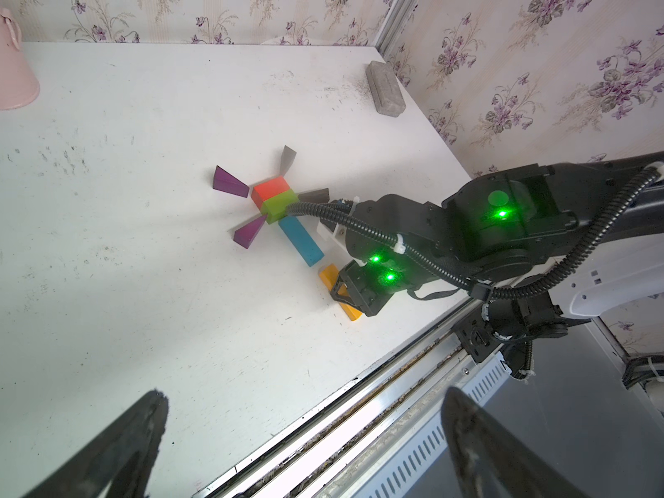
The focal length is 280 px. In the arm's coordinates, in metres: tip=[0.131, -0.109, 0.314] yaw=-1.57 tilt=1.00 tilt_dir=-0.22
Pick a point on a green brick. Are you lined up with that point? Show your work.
Green brick: pixel (274, 206)
Where the gripper would land, going straight down: (228, 405)
Error right in the image ≈ 0.038 m
Error up in the image ≈ 0.272 m
Image right, in the arm's axes = (cos(yaw), sin(yaw)) = (cos(-1.57), sin(-1.57)) = (0.001, -1.000)
Image up, in the arm's axes = (-sin(yaw), cos(yaw)) = (1.000, 0.001)
Move = error right * image right + error up * image up = 0.038 * (0.001, -1.000) + 0.272 * (1.000, 0.001) = (0.272, -0.038) m
Target = tip + move = (0.131, -0.109) + (0.272, -0.038) = (0.403, -0.147) m
Distance to move = sqrt(0.272^2 + (-0.038)^2) = 0.275 m
Lined up (within 0.02 m)? 0.275 >= 0.02, so no
